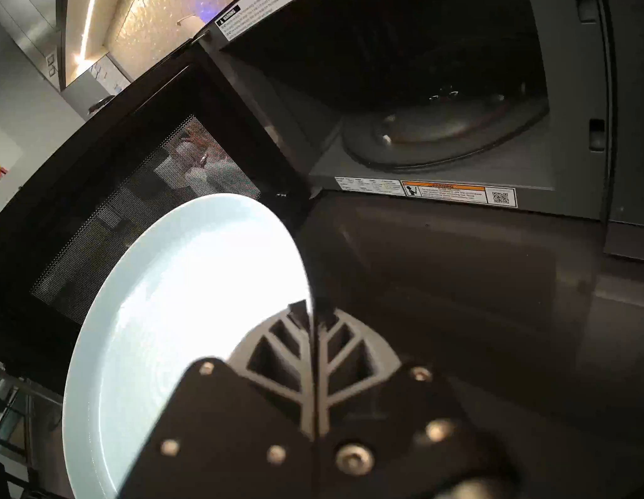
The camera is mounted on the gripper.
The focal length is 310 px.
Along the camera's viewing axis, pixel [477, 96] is 0.37 m out.
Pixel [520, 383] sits 0.22 m from the camera.
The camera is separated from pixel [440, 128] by 0.37 m.
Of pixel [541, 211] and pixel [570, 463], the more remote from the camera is pixel [541, 211].
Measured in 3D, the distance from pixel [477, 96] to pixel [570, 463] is 0.41 m.
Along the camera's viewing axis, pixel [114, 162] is 0.30 m out.
